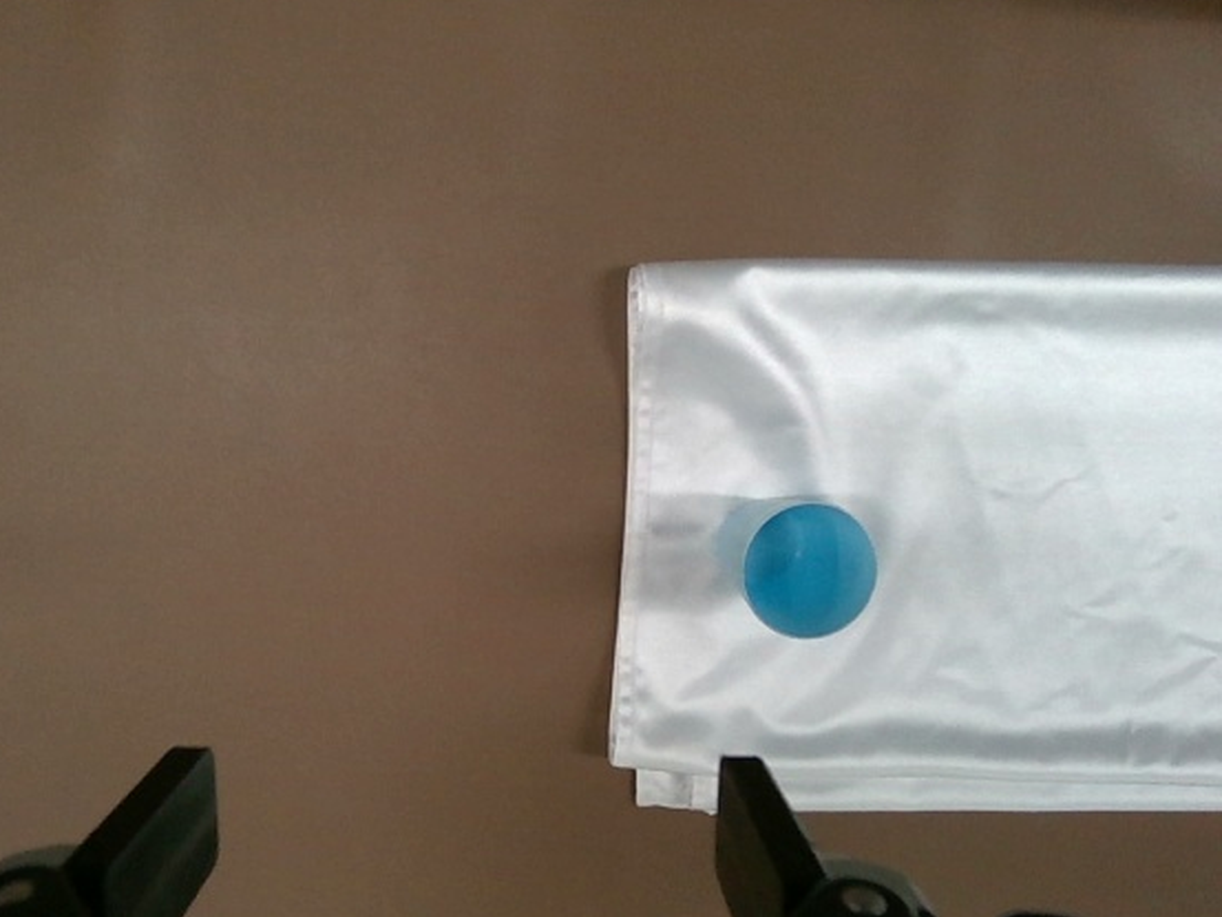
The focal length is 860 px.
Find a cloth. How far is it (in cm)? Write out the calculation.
Location: (1013, 423)
Opposite edges: (915, 266), (915, 807)
Span in pixels = 807 - 266 = 541 px
Actual span ≈ 34.8 cm
Distance from the camera = focal length * actual span / span in pixels = 860 * 34.8 / 541 = 55.3 cm
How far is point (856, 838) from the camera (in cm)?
56.6
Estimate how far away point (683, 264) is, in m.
0.517
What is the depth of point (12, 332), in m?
0.525
